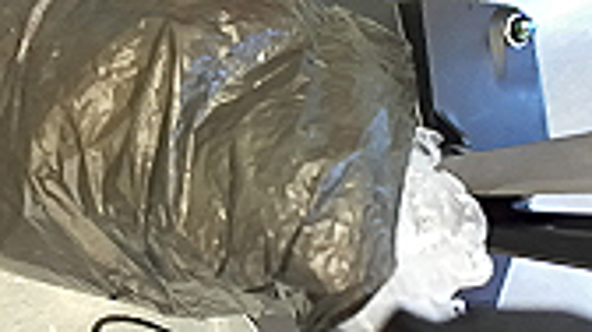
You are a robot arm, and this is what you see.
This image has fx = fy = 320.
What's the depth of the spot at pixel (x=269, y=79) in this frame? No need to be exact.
around 0.14 metres

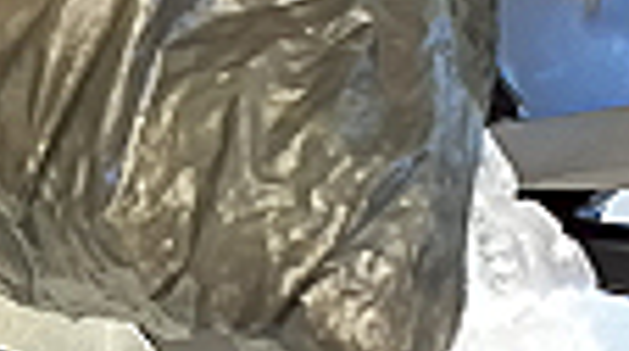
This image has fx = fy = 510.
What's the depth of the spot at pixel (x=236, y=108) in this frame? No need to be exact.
around 0.13 metres

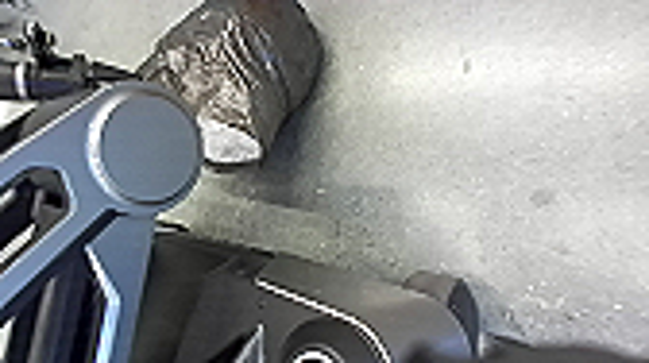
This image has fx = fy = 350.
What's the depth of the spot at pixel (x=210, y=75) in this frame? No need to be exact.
around 0.54 metres

